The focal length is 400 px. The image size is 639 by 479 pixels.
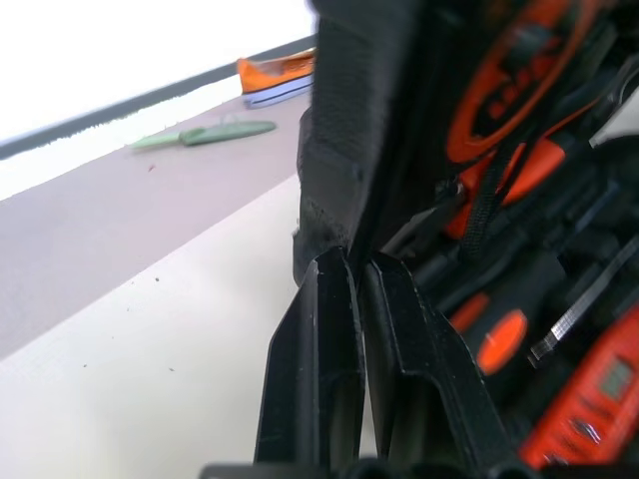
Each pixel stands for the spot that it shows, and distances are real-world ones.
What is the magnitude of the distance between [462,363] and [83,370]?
0.583 ft

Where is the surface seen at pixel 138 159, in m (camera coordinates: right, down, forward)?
(-0.201, -0.092, 0.434)

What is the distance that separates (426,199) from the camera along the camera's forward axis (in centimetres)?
9.5

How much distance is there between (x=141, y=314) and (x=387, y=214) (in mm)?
167

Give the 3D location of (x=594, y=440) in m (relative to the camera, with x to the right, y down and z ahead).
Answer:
(0.072, 0.053, 0.102)

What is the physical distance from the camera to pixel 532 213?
14.5 centimetres

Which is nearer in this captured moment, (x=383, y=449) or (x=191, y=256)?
(x=383, y=449)

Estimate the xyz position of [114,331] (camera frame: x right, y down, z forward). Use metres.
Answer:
(-0.103, 0.046, 0.197)

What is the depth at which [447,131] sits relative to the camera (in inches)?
2.97

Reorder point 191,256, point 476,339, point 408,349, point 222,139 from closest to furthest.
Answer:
point 408,349 → point 476,339 → point 191,256 → point 222,139

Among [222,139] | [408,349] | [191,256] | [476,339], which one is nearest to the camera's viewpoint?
[408,349]

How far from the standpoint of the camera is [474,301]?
0.125 meters

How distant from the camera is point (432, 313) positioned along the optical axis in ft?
0.235

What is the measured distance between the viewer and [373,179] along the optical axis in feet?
0.245

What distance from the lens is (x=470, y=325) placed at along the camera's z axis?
11.8cm

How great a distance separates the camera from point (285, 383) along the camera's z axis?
0.061m

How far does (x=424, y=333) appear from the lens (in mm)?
66

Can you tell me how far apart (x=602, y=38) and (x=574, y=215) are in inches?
2.64

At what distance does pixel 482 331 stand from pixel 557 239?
0.052 m

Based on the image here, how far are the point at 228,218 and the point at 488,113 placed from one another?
212mm

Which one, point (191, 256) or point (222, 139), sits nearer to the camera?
point (191, 256)

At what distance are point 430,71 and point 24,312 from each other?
26.2 centimetres

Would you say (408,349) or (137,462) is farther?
(137,462)
